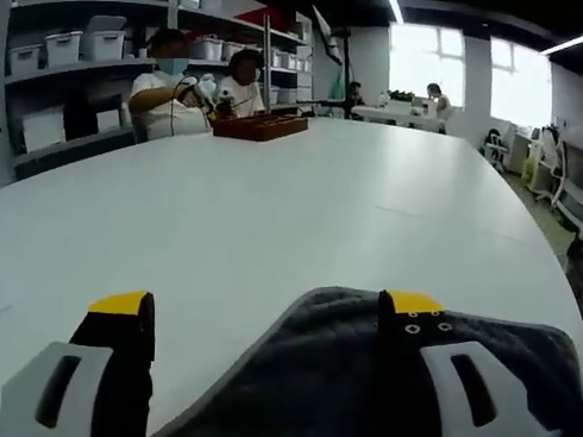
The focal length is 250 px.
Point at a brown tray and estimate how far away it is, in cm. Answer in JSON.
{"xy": [264, 128], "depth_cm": 82.0}
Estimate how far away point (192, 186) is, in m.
0.458
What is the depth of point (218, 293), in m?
0.210
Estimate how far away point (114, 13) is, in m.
1.604
